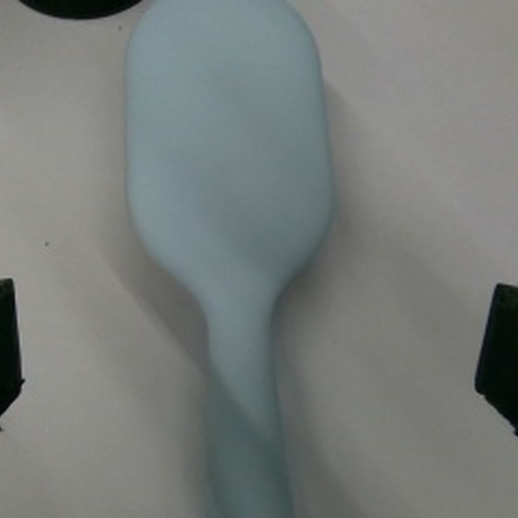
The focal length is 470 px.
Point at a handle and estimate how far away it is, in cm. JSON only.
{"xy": [249, 478], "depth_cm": 13.9}
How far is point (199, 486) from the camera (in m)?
0.159
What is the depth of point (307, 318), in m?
0.180
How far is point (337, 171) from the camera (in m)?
0.203
